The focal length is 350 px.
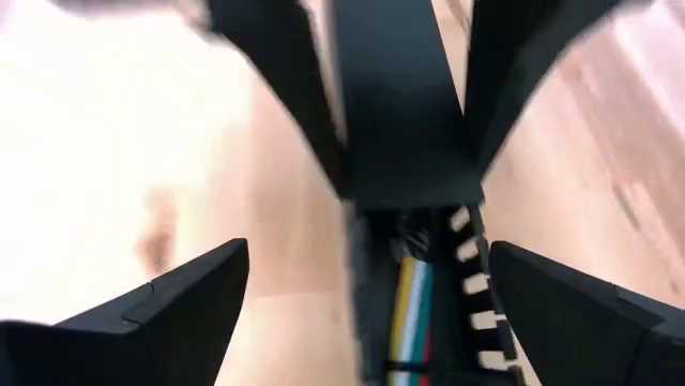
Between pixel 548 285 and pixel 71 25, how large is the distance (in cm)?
34.5

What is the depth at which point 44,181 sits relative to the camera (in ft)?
0.66

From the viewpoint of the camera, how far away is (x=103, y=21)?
260mm

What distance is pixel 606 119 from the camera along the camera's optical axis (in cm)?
21.6

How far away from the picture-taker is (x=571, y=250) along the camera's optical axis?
18.1 cm

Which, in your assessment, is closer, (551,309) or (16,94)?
(551,309)

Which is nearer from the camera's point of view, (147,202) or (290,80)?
(290,80)

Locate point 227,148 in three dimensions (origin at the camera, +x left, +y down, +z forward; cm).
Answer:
(7.1, -2.9, 21.0)

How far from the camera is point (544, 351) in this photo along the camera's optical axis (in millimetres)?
84

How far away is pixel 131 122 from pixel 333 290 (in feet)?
0.55

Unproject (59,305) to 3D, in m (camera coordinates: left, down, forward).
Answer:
(0.142, 0.054, 0.170)

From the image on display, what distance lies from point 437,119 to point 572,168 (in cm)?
11.2

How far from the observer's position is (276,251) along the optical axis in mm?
182

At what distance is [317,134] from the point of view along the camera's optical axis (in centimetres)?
11.9

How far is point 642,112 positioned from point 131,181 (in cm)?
31.8

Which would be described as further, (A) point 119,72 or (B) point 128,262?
(A) point 119,72

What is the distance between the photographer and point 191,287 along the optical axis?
0.07 meters

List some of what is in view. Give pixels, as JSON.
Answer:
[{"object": "channel", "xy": [412, 311]}]
